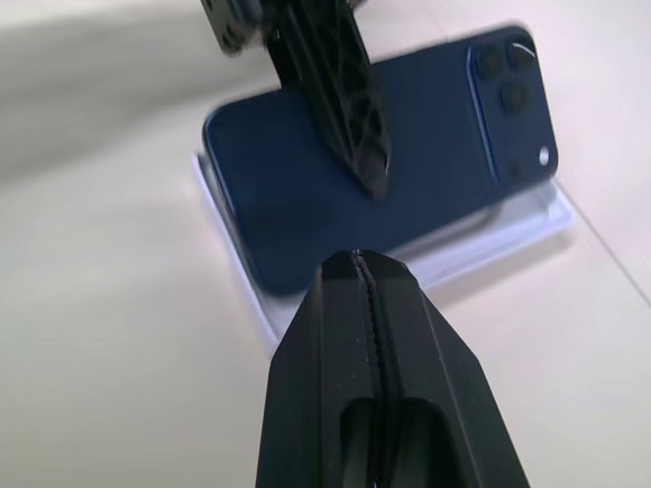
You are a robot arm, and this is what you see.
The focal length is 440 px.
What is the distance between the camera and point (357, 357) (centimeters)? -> 6.3 cm
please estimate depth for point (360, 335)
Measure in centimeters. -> 6.6 cm
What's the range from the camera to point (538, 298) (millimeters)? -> 204 mm
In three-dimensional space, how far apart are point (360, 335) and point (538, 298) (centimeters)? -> 16.5 cm
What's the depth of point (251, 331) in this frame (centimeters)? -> 16.5 cm
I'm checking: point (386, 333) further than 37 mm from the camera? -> yes
